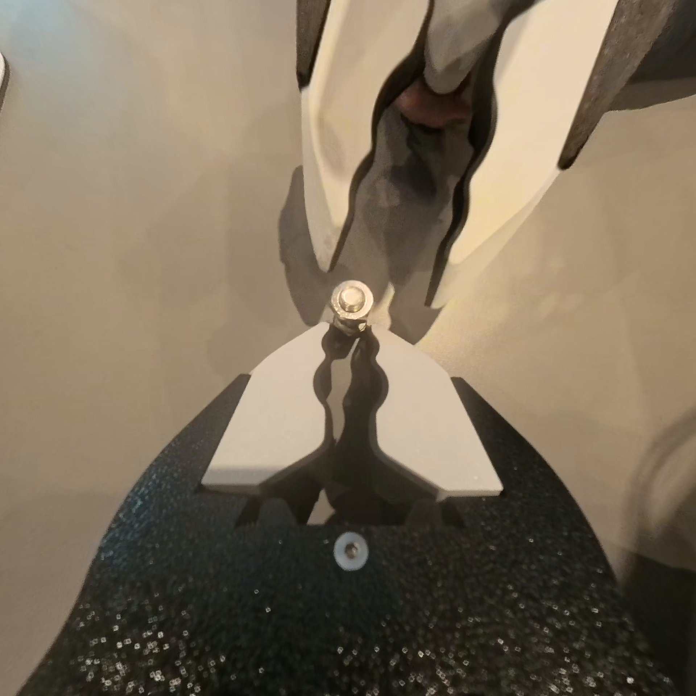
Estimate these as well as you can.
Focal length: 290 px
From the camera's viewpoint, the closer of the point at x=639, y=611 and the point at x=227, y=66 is the point at x=639, y=611.
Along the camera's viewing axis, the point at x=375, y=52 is 8.4 cm out.
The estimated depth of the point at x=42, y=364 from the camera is 14.3 cm.
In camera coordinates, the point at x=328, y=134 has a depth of 9.2 cm.
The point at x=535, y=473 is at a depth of 6.6 cm.
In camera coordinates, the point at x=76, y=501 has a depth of 13.1 cm.
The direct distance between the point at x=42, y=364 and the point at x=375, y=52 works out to 19.2 cm.
